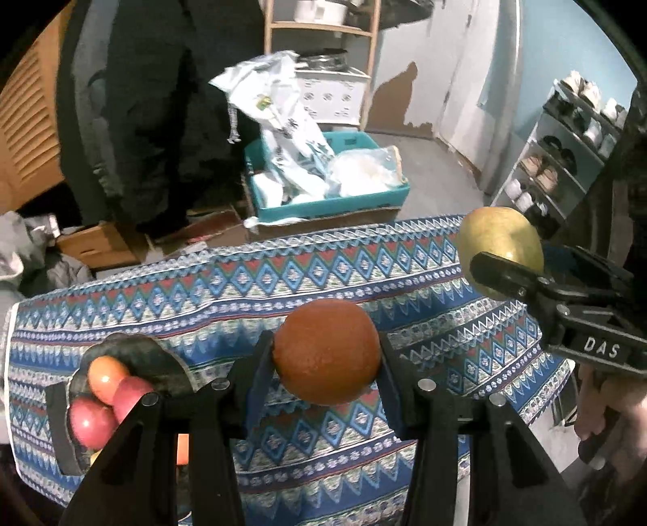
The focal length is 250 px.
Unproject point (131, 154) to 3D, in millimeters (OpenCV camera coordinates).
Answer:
(-356, -221, 321)

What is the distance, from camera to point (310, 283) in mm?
343

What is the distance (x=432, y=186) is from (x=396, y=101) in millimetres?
680

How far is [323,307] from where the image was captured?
10.4cm

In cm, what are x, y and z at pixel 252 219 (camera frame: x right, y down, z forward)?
(-13.9, -10.7, 47.6)

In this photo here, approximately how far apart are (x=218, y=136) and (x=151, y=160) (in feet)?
0.50

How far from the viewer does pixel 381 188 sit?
20.88 inches

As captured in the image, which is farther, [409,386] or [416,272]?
[416,272]

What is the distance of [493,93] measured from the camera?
0.97 metres

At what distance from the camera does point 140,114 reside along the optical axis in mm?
277

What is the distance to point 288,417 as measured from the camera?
0.773 ft

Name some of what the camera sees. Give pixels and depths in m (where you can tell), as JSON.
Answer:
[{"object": "shoe rack", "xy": [566, 154]}, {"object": "counter", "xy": [283, 283], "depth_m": 0.333}, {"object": "teal crate", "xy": [324, 202], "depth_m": 0.470}]

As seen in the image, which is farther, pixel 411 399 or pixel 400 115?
pixel 400 115

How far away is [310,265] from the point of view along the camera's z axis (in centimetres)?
35.2

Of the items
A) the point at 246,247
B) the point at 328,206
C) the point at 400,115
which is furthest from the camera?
the point at 400,115

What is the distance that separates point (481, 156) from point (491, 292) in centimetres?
170.6

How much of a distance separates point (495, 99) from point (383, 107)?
30.54 inches

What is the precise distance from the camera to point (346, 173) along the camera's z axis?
0.51 meters
